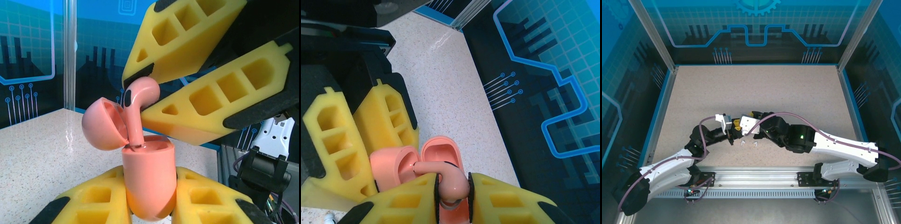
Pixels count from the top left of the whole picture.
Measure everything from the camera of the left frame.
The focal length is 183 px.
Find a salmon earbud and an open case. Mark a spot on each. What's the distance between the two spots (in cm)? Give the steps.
Salmon earbud: pixel (138, 105), depth ≈ 7.6 cm
Open case: pixel (149, 180), depth ≈ 6.2 cm
Difference across the image ≈ 2.6 cm
Depth difference = 7.6 − 6.2 = 1.4 cm
Total distance = √(difference across the image² + depth difference²) = √(2.6² + 1.4²) = 3.0 cm
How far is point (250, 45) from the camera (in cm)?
10.9
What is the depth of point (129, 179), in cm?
6.5
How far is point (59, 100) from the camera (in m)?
0.858
